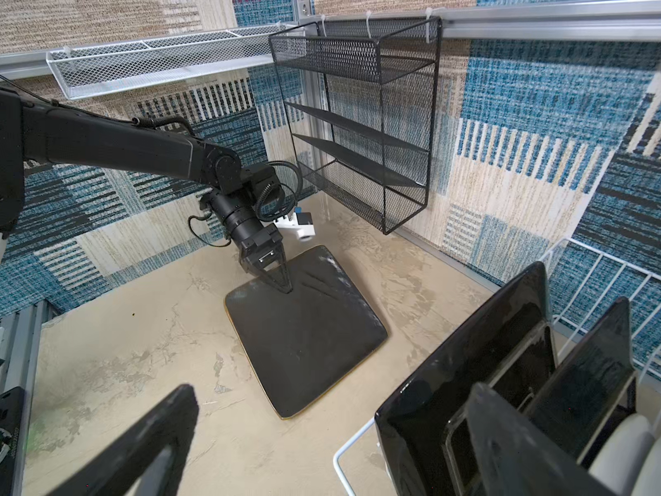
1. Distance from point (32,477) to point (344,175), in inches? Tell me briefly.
Close to 29.1 inches.
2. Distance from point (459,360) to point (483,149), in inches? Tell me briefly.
Close to 15.3 inches.
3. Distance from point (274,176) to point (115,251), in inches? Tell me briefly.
Close to 18.0 inches.
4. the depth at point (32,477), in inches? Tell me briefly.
Looks like 14.7 inches.
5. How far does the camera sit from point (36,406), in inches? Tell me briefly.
It's 17.5 inches away.
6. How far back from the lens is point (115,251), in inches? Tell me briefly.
Depth: 26.2 inches.
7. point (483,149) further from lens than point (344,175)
No
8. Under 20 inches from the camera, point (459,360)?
Yes
